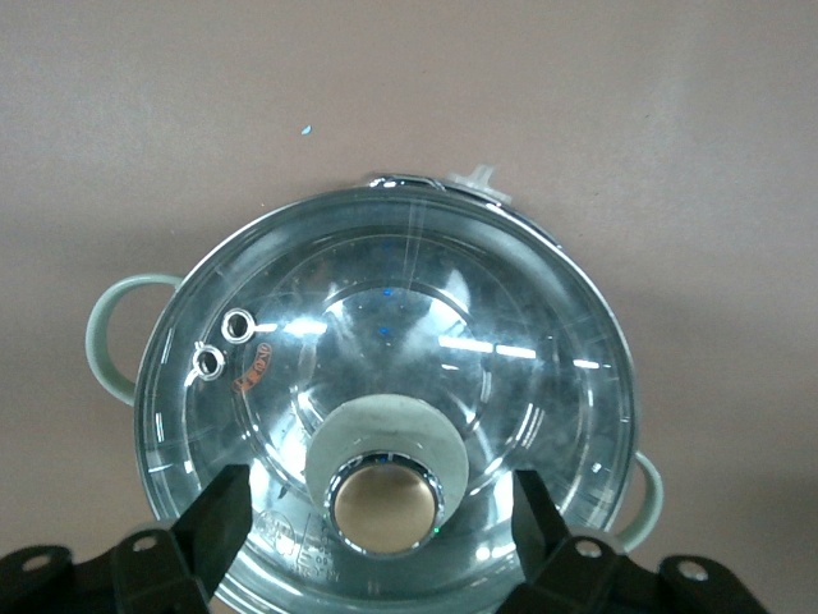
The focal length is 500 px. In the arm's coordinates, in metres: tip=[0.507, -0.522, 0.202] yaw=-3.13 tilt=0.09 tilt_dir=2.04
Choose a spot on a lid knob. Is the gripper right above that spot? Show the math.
Lid knob: at (380, 502)
Spot straight below the gripper: (382, 479)
Offset right in the image: about -0.001 m
Offset up in the image: about -0.009 m
Image right, in the arm's axes = (cos(yaw), sin(yaw)) = (cos(-3.13), sin(-3.13)) = (-1.000, -0.012)
Image up, in the arm's axes = (-sin(yaw), cos(yaw)) = (0.012, -1.000)
Move = offset right * image right + offset up * image up = -0.001 * (-1.000, -0.012) + (-0.009) * (0.012, -1.000) = (0.001, 0.009) m
Goal = tip + move = (0.507, -0.522) + (0.001, 0.009) = (0.508, -0.513) m
Distance to move = sqrt(0.001^2 + 0.009^2) = 0.009 m
Lined up (within 0.02 m)? 0.009 < 0.02, so yes
